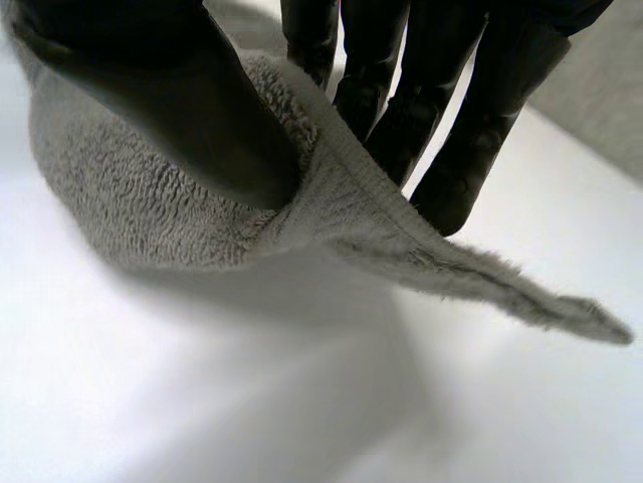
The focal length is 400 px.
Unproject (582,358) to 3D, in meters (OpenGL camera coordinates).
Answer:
(0.225, -0.102, -0.334)

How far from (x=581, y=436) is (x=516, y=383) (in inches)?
2.20

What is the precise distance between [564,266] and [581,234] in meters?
0.064

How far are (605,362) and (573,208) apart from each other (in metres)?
0.208

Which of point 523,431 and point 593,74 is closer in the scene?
point 523,431

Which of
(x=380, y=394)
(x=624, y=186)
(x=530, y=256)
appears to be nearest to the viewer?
(x=380, y=394)

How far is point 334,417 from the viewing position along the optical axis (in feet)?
0.870

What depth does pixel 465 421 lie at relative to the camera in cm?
28.2

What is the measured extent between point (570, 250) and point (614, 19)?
328mm

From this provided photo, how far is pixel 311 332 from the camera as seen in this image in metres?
0.295

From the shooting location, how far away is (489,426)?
0.284 m

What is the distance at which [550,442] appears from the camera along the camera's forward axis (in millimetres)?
287

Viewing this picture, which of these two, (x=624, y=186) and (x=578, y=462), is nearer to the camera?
(x=578, y=462)

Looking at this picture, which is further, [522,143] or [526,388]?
[522,143]

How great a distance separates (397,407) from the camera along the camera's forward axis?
27.7 centimetres

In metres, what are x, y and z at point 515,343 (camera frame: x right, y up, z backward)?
(0.165, -0.088, -0.328)

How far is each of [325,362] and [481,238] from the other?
0.742 feet

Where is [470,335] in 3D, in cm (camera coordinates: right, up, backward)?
(12.5, -8.0, -32.4)

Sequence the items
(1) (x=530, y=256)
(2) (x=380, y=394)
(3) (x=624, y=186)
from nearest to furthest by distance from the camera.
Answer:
(2) (x=380, y=394)
(1) (x=530, y=256)
(3) (x=624, y=186)

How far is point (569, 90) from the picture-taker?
0.572 meters

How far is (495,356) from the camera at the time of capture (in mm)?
317

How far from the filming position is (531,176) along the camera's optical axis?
492 millimetres

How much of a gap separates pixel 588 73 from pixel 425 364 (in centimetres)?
50.6
